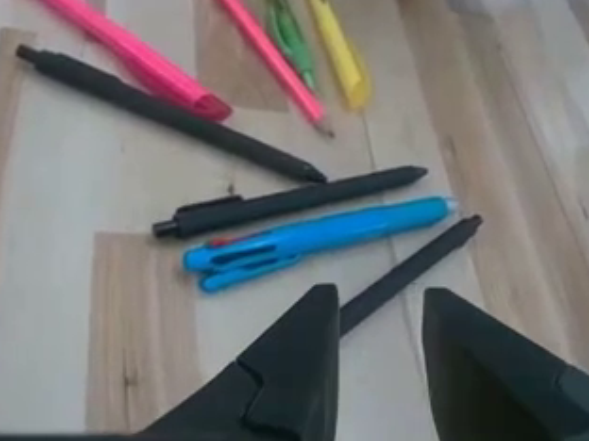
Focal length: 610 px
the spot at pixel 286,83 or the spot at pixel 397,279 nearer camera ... spot at pixel 397,279
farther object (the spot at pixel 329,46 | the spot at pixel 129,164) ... spot at pixel 329,46
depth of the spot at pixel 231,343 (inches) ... 9
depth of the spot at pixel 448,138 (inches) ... 14
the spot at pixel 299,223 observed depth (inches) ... 11
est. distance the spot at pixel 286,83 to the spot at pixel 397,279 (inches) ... 5
